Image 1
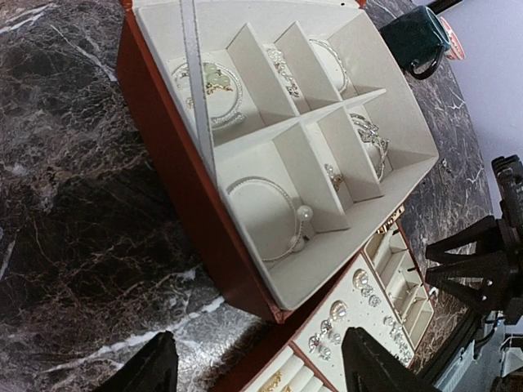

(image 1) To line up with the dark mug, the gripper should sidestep right.
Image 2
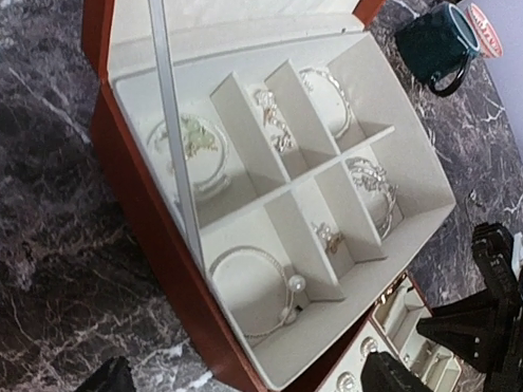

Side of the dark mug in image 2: right.
